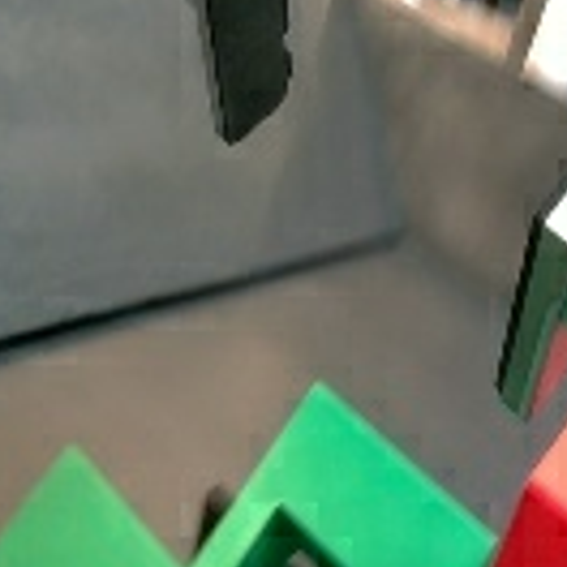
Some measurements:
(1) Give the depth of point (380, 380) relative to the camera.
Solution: about 0.423m
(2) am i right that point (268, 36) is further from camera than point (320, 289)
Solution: no
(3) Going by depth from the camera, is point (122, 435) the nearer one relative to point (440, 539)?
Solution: no
